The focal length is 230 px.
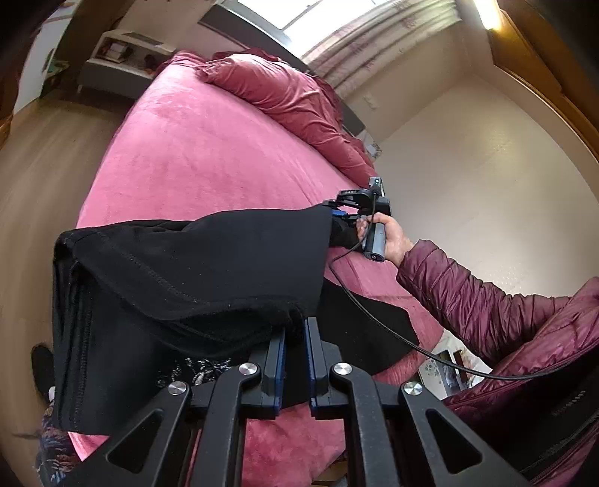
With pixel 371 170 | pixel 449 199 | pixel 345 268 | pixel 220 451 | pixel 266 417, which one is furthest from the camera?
pixel 449 199

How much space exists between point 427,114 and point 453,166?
874 mm

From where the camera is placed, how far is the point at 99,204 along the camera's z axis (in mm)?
202

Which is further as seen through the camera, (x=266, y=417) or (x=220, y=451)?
(x=266, y=417)

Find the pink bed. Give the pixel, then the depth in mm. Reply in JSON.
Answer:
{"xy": [209, 149], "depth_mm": 419}

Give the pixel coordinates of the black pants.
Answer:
[179,277]

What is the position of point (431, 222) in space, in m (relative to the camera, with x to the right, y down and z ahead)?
(1.354, -0.376, 1.949)

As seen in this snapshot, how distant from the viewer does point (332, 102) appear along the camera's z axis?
1.604 meters

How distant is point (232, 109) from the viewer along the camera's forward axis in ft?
2.213

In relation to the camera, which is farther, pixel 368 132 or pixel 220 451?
pixel 368 132

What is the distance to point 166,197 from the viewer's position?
0.934ft

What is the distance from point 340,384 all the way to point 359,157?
1.623m

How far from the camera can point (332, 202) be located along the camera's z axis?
22.28 inches

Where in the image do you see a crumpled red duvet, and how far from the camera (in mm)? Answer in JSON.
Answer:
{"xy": [292, 96], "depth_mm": 972}

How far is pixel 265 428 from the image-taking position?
193 mm

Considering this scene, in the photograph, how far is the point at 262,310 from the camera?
0.381 feet

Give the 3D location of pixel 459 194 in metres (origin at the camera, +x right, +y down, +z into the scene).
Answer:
(1.652, -0.663, 1.798)

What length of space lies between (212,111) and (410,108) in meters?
2.691

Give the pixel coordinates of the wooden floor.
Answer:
(49, 180)

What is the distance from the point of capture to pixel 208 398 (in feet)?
0.205

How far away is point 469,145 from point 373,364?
8.737 ft
